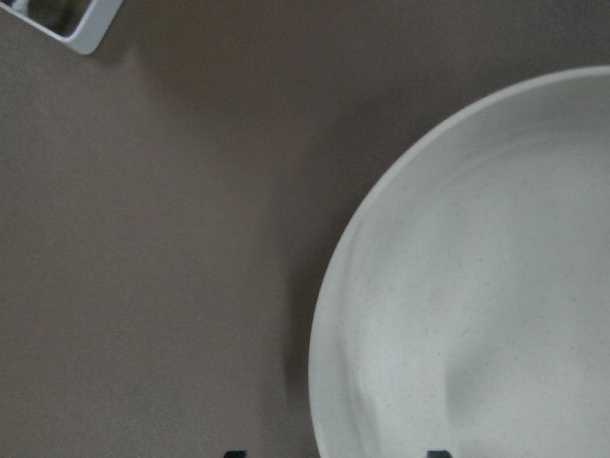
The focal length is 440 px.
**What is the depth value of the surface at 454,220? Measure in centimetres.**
16.9 cm

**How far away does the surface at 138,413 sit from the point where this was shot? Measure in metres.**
0.180 m

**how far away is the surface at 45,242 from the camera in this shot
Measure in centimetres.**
18.0 cm

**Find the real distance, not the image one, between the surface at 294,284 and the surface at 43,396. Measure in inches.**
4.5 in

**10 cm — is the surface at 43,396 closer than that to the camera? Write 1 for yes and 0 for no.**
0

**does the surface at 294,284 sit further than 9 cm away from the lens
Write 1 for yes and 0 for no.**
1

